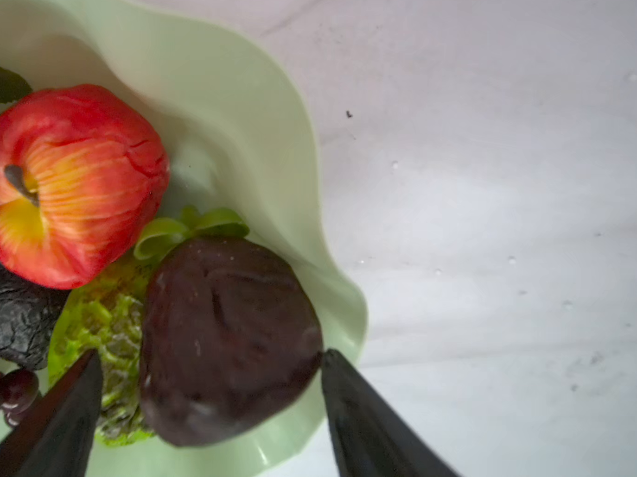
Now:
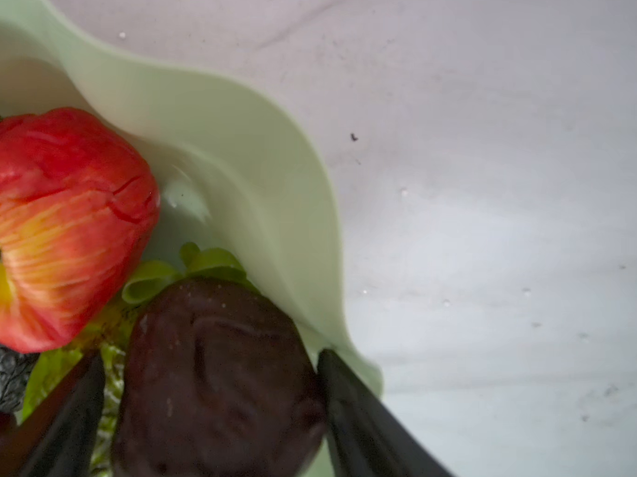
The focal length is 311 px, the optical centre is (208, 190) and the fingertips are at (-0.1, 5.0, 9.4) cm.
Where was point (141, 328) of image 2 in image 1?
[158, 284]
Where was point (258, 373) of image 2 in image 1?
[268, 312]
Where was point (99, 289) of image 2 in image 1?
[118, 229]
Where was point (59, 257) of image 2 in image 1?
[86, 193]
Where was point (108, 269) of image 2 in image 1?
[126, 211]
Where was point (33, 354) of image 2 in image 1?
[58, 298]
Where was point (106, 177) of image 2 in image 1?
[124, 133]
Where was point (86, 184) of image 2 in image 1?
[108, 136]
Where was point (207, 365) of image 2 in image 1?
[225, 310]
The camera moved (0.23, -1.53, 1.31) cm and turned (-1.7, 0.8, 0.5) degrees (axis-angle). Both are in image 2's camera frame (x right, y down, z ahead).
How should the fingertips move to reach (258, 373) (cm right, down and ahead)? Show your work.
Match in image 1: (268, 312)
Lens distortion: small
Corrected for the turn = (268, 312) rotated by (1.7, -0.8, -0.5) degrees = (264, 301)
Disparity in y = 301 − 373 = -72 px
Pixels from centre = 301 − 190 = 111 px
Depth = (focal length × move down − pixels from centre × move ahead) ÷ disparity = (311 × (-1.53) − 111 × 1.31) ÷ (-72) = (-475.83 − 145.41) ÷ (-72) = -621.24 ÷ (-72) = 8.6 cm
Right of the camera ≈ 1.4 cm
Down from the camera ≈ 4.8 cm
From the fingertips = (right, down, depth) − fingertips = (1.4, 4.8, 8.6) − (-0.1, 5.0, 9.4) = (1.5, -0.2, -0.8) cm
Would closing now pinch that exact spot? yes
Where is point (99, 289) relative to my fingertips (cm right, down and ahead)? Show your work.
Match in image 1: (118, 229)
Lens distortion: small
Corrected for the turn = (118, 229) rotated by (1.7, -0.8, -0.5) degrees = (114, 221)
Disparity in y = 221 − 289 = -68 px
Pixels from centre = 221 − 190 = 31 px
Depth = (focal length × move down − pixels from centre × move ahead) ÷ disparity = (311 × (-1.53) − 31 × 1.31) ÷ (-68) = (-475.83 − 40.61) ÷ (-68) = -516.44 ÷ (-68) = 7.6 cm
Right of the camera = (x − centre x) × depth ÷ focal length = (99 − 208) × 7.6 ÷ 311 = -2.7 cm
Down from the camera = (y − centre y) × depth ÷ focal length = (289 − 190) × 7.6 ÷ 311 = 2.4 cm
From the fingertips = (right, down, depth) − fingertips = (-2.7, 2.4, 7.6) − (-0.1, 5.0, 9.4) = (-2.6, -2.6, -1.8) cm
Would closing now pinch that exact spot? no
